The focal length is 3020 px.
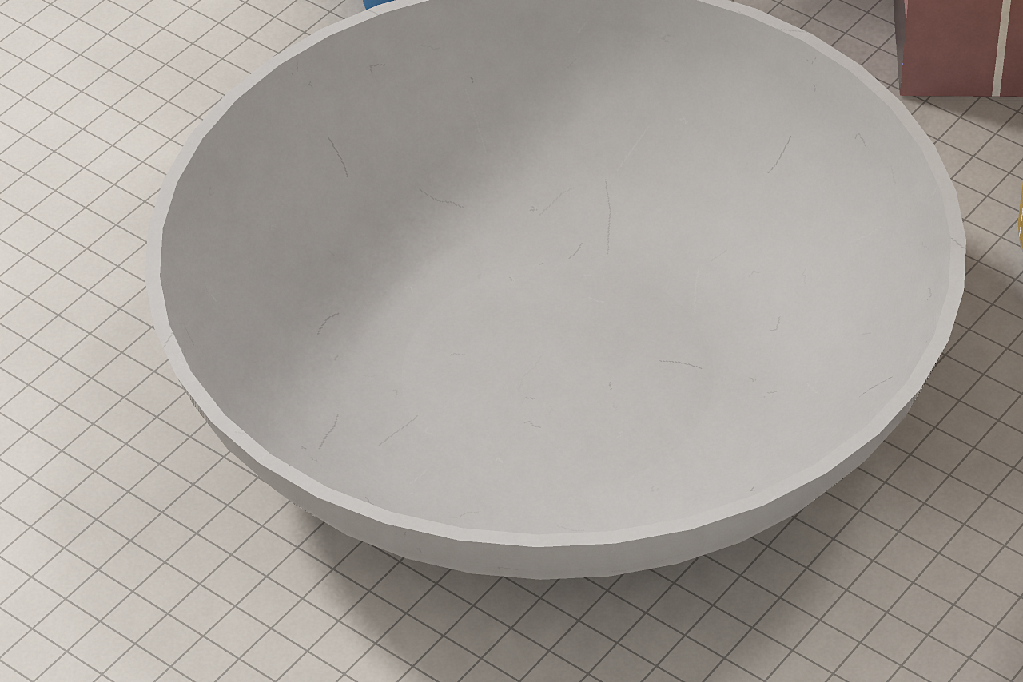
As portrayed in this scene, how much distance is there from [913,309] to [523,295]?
0.290ft

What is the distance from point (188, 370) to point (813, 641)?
0.433ft

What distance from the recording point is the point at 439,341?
0.640m

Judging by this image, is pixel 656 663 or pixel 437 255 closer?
pixel 656 663

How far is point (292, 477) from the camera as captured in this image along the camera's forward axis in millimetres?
561

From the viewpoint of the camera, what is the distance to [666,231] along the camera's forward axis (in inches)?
25.95

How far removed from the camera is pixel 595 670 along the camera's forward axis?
1.913 feet

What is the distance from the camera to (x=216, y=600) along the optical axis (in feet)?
1.961

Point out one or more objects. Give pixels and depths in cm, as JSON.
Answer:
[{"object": "bowl", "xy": [555, 277], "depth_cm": 65.3}]

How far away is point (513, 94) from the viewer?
2.189 feet

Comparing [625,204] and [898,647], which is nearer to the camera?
[898,647]

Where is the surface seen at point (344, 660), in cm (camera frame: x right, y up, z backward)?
(-3.2, -6.2, -58.6)

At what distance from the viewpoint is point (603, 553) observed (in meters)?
0.551

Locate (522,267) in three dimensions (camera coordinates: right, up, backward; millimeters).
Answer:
(2, 16, -655)

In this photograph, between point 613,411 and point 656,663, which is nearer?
point 656,663

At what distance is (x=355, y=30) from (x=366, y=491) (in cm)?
10.9

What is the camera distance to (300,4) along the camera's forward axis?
72.6 cm

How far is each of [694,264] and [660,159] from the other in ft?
0.087
